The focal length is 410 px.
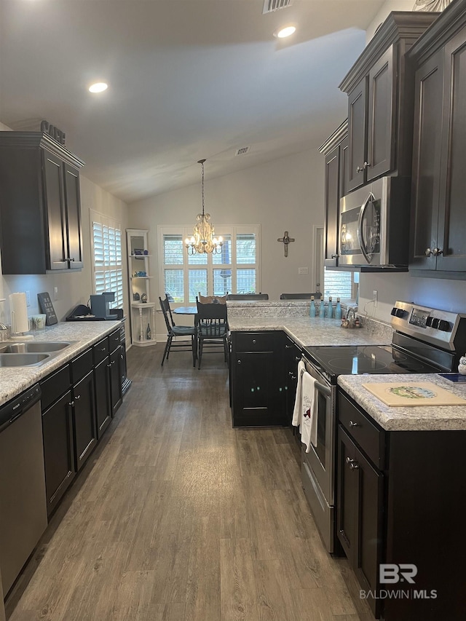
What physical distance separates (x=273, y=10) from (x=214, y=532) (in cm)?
310

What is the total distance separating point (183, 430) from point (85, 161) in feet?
10.2

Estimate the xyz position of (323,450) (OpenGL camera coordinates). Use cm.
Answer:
(48, -74, -220)

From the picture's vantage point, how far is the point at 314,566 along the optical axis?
2037 mm

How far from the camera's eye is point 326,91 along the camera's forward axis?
14.3 feet

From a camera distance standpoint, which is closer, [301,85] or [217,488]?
[217,488]

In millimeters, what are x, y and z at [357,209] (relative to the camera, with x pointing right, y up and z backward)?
(732, 597, -2445)

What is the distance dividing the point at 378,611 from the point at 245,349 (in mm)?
2257

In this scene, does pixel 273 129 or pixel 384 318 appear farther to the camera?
pixel 273 129

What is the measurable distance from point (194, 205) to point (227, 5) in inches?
212

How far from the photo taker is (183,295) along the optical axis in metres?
7.88

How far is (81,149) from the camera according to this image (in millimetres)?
4191

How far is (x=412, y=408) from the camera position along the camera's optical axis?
4.98 feet

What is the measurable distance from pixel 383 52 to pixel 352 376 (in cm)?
166

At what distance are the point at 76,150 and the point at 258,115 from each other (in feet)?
6.48

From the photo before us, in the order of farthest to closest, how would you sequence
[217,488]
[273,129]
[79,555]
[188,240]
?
1. [188,240]
2. [273,129]
3. [217,488]
4. [79,555]

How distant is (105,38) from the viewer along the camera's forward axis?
7.88ft

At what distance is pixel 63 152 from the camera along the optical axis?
3.49 m

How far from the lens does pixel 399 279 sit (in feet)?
9.20

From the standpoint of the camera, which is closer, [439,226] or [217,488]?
[439,226]

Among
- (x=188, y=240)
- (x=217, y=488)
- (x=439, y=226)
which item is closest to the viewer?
(x=439, y=226)

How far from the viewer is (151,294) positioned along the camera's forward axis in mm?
7859

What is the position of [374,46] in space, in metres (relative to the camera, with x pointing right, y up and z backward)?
(0.75, 1.40, -2.20)
